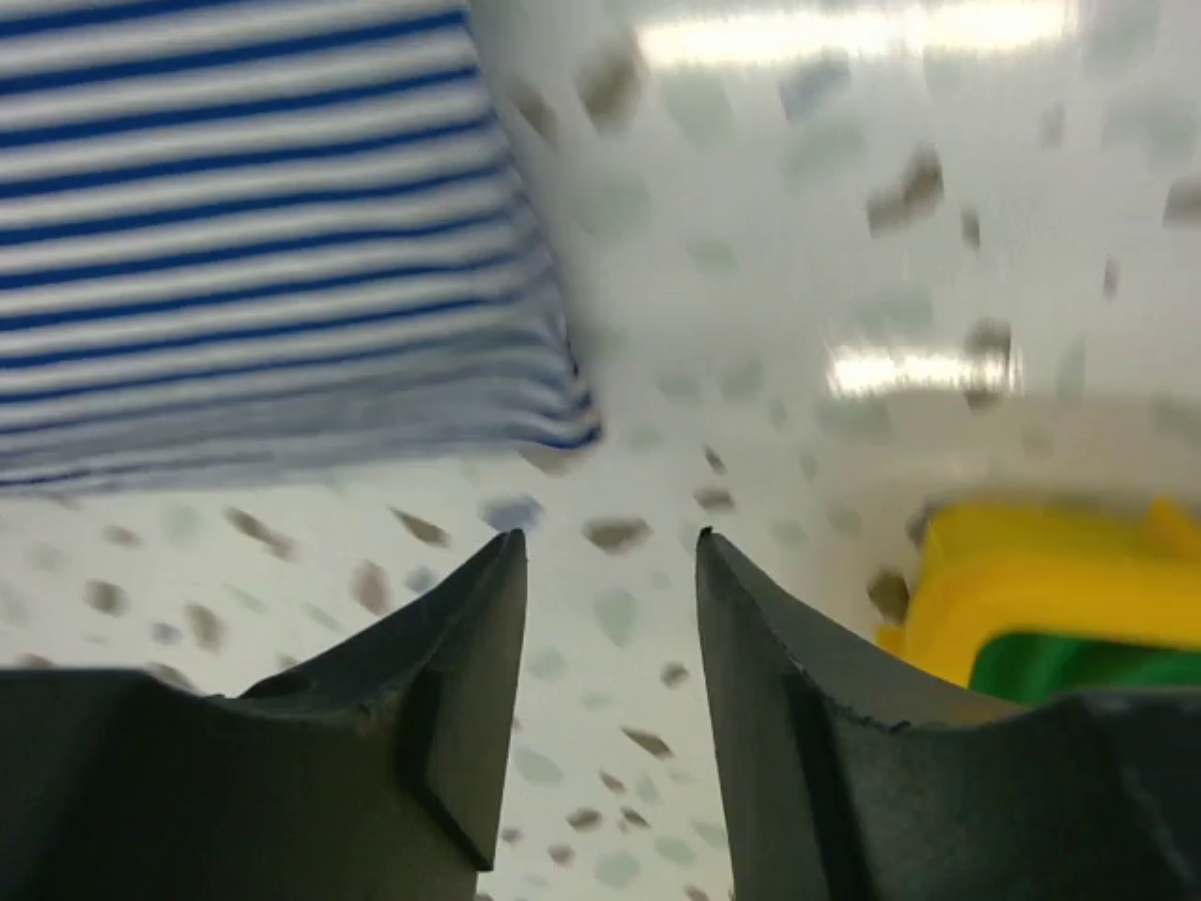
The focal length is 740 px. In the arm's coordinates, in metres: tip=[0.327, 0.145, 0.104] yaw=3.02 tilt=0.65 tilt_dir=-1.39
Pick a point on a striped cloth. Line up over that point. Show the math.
Striped cloth: at (276, 263)
Where the gripper would land: (665, 458)
Error right in the image ≈ -0.102 m
Error up in the image ≈ 0.056 m
Image right, in the arm's axes = (cos(yaw), sin(yaw)) = (cos(3.02), sin(3.02)) = (-0.993, 0.121)
Image up, in the arm's axes = (-sin(yaw), cos(yaw)) = (-0.121, -0.993)
Move = error right × image right + error up × image up = -0.102 × (-0.993, 0.121) + 0.056 × (-0.121, -0.993) = (0.095, -0.068) m
New position = tip + move = (0.327, 0.145) + (0.095, -0.068) = (0.422, 0.077) m
Length of the move = √(0.095² + (-0.068)²) = 0.117 m
Lined up already (within 0.02 m)? 0.117 ≥ 0.02, so no
